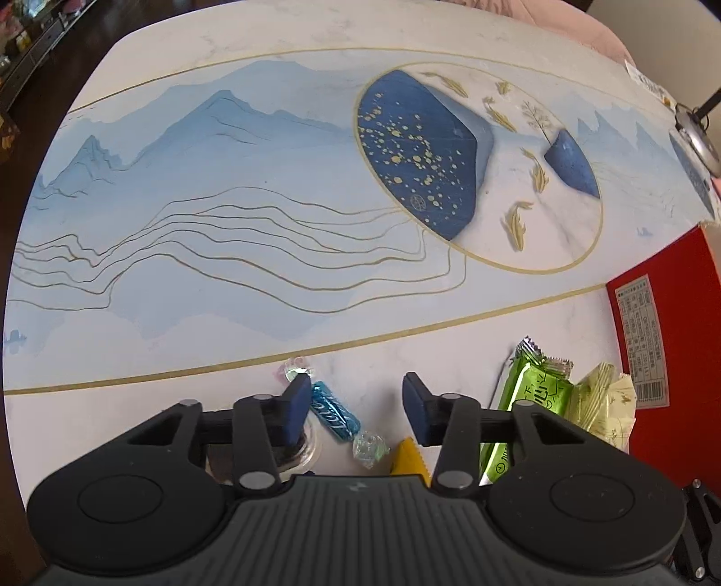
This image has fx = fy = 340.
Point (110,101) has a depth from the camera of 22.9 cm.
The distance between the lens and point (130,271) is 18.4 cm.
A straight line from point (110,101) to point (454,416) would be 39.1 cm long.
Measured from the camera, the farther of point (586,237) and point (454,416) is point (586,237).
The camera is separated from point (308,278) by 19.7 cm.
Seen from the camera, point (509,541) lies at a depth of 4.1 cm.
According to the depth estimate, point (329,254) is 20.3 cm from the camera.
